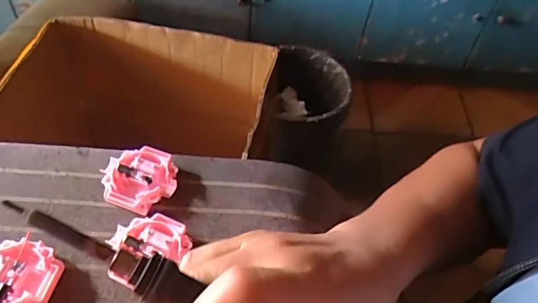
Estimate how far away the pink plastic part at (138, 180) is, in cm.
34.2
